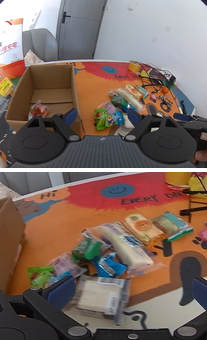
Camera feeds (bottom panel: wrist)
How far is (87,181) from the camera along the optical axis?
0.586 m

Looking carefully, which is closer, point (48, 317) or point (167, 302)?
point (48, 317)

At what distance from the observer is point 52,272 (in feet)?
0.939

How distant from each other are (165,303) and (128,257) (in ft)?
0.283

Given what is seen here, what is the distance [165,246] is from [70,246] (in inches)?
6.97

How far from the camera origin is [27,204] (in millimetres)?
526

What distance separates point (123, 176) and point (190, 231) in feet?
1.151

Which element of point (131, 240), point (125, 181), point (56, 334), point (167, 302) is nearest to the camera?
point (56, 334)

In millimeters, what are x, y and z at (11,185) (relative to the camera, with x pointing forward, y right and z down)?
(904, -535, -370)

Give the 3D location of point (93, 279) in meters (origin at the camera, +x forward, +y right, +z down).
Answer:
(0.251, -0.014, 0.032)

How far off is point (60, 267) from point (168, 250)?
0.593ft

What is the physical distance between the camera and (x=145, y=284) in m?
0.268

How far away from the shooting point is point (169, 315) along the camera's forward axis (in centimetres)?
22.5

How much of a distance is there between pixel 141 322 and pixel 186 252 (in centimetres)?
15.1

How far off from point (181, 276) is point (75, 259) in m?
0.167

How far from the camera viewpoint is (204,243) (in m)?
0.303

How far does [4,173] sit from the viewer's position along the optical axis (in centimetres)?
86.5

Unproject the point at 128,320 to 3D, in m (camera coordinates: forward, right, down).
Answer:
(0.232, 0.030, 0.085)

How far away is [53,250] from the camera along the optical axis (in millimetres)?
355

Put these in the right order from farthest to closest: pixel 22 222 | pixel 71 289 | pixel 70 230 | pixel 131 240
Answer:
pixel 70 230 → pixel 22 222 → pixel 131 240 → pixel 71 289

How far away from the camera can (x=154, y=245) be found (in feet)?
1.016

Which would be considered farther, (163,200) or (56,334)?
(163,200)

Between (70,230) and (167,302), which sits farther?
(70,230)
